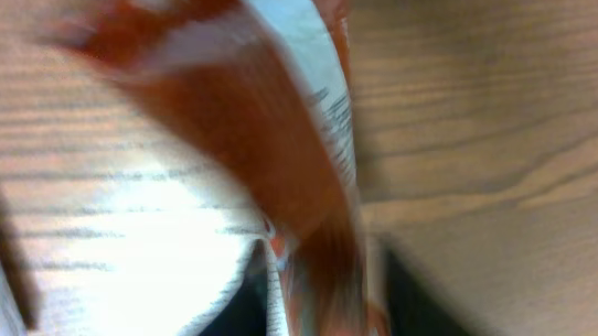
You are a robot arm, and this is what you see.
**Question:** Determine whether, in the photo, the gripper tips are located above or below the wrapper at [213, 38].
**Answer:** Below.

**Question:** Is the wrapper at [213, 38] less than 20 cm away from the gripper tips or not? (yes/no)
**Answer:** Yes.

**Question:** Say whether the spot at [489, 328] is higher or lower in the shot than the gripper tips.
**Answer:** Lower.

